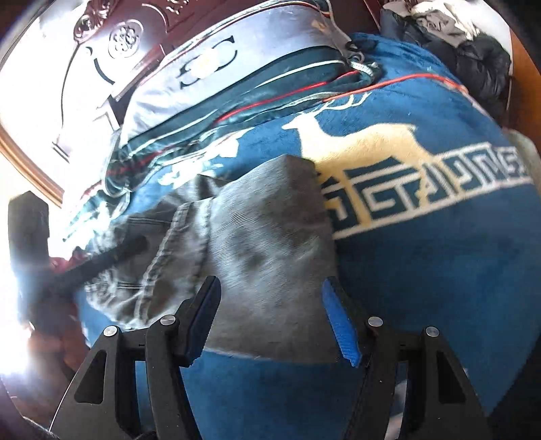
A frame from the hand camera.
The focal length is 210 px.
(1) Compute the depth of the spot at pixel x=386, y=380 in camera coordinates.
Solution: Roughly 4.3 cm.
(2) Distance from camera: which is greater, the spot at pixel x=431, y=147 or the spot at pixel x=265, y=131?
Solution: The spot at pixel x=265, y=131.
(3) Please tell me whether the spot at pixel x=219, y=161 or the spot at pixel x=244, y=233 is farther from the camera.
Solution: The spot at pixel x=219, y=161.
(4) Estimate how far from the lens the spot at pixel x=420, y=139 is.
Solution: Roughly 17.6 cm.
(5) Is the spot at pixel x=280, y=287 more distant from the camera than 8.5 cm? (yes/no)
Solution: Yes.
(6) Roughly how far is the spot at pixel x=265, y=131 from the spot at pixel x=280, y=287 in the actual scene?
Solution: Roughly 25.7 cm.
